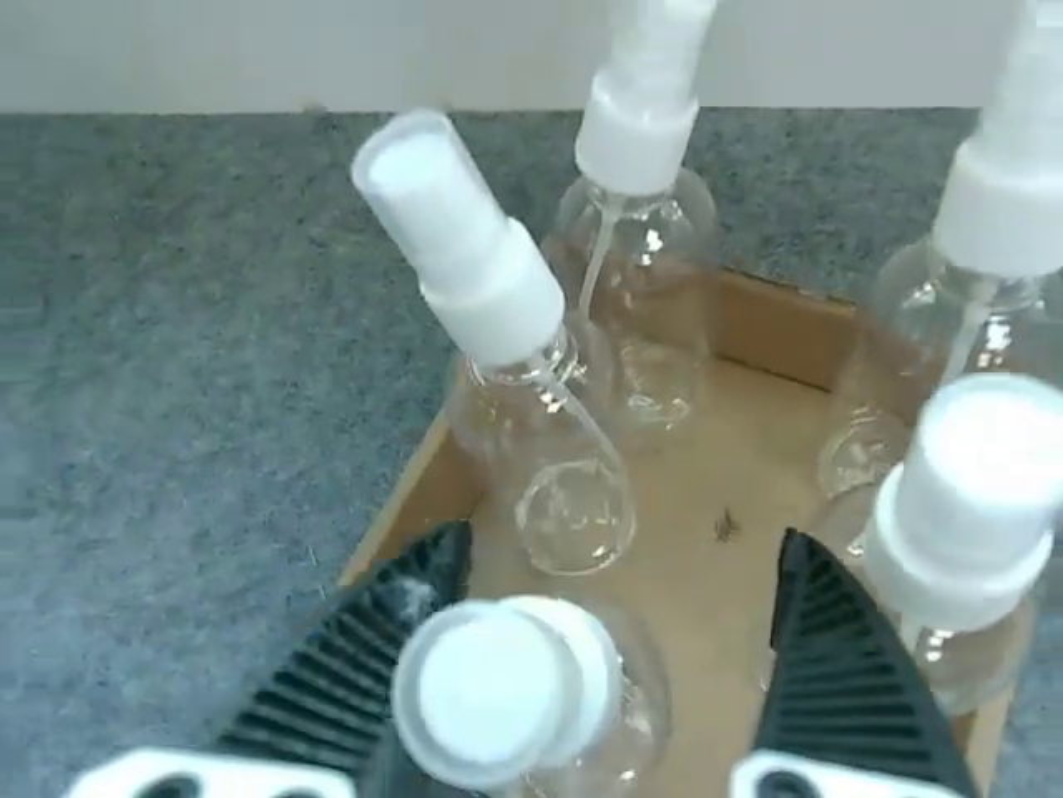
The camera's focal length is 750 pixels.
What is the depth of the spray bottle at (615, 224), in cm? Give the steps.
True size ≈ 3.9 cm
Edges: (555, 224), (716, 224)
Size in pixels = 716 - 555 = 161 px
Distance = focal length · true size / size in pixels = 750 · 3.9 / 161 = 18.2 cm
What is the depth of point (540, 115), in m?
0.330
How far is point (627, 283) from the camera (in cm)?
18.3
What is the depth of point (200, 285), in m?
0.315
